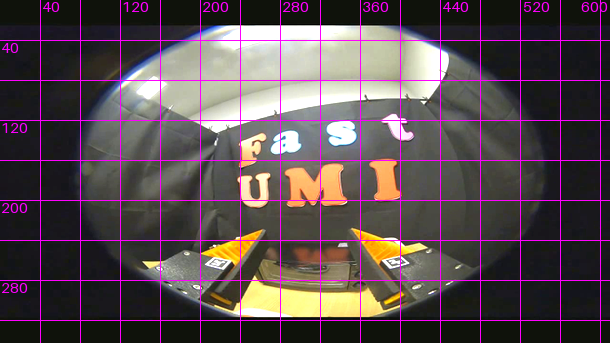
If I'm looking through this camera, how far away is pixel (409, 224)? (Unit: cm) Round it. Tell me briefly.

Maybe 69 cm.

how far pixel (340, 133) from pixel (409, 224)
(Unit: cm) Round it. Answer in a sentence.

It's about 75 cm.

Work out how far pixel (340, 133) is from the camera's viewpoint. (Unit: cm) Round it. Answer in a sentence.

It's 89 cm away.

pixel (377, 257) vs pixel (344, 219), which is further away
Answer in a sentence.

The more distant is pixel (344, 219).

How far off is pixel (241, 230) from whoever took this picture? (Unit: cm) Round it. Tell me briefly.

Maybe 95 cm.

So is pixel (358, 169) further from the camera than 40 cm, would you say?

yes

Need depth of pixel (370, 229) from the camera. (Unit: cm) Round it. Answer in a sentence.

It's roughly 74 cm from the lens.

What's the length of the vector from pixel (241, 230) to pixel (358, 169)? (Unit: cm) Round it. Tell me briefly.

Approximately 91 cm.

